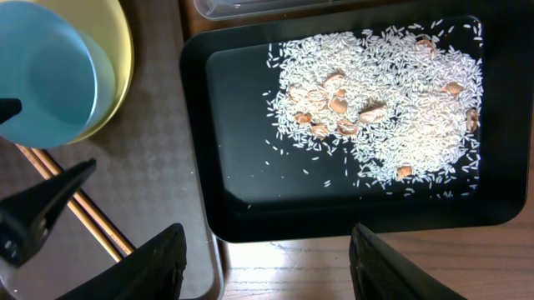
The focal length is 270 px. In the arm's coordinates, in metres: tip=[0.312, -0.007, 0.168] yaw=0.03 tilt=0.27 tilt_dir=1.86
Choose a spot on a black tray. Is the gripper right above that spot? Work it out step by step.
Black tray: at (264, 207)
Spot straight below the gripper: (278, 153)
Offset right in the picture ≈ -0.014 m
Offset up in the picture ≈ -0.058 m
Picture right, in the arm's axes = (cos(yaw), sin(yaw)) = (cos(0.03), sin(0.03)) = (1.000, 0.030)
Picture up, in the arm's axes = (-sin(yaw), cos(yaw)) = (-0.030, 1.000)
Move = offset right × picture right + offset up × picture up = -0.014 × (1.000, 0.030) + (-0.058) × (-0.030, 1.000) = (-0.012, -0.058) m
Target = tip + move = (0.312, -0.007) + (-0.012, -0.058) = (0.300, -0.065) m
Length of the move = √((-0.012)² + (-0.058)²) = 0.059 m
Lined up (within 0.02 m)? 0.059 ≥ 0.02, so no
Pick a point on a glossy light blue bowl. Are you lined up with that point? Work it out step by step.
Glossy light blue bowl: at (56, 70)
Spot straight below the gripper: (278, 153)
Offset right in the picture ≈ -0.223 m
Offset up in the picture ≈ 0.083 m
Picture right, in the arm's axes = (cos(yaw), sin(yaw)) = (cos(0.03), sin(0.03)) = (1.000, 0.030)
Picture up, in the arm's axes = (-sin(yaw), cos(yaw)) = (-0.030, 1.000)
Move = offset right × picture right + offset up × picture up = -0.223 × (1.000, 0.030) + 0.083 × (-0.030, 1.000) = (-0.225, 0.076) m
Target = tip + move = (0.312, -0.007) + (-0.225, 0.076) = (0.087, 0.069) m
Length of the move = √((-0.225)² + 0.076²) = 0.237 m
Lined up (within 0.02 m)? 0.237 ≥ 0.02, so no
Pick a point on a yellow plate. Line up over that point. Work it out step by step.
Yellow plate: at (95, 16)
Spot straight below the gripper: (278, 153)
Offset right in the picture ≈ -0.172 m
Offset up in the picture ≈ 0.131 m
Picture right, in the arm's axes = (cos(yaw), sin(yaw)) = (cos(0.03), sin(0.03)) = (1.000, 0.030)
Picture up, in the arm's axes = (-sin(yaw), cos(yaw)) = (-0.030, 1.000)
Move = offset right × picture right + offset up × picture up = -0.172 × (1.000, 0.030) + 0.131 × (-0.030, 1.000) = (-0.176, 0.126) m
Target = tip + move = (0.312, -0.007) + (-0.176, 0.126) = (0.136, 0.119) m
Length of the move = √((-0.176)² + 0.126²) = 0.216 m
Lined up to begin with (within 0.02 m)? 0.216 ≥ 0.02, so no
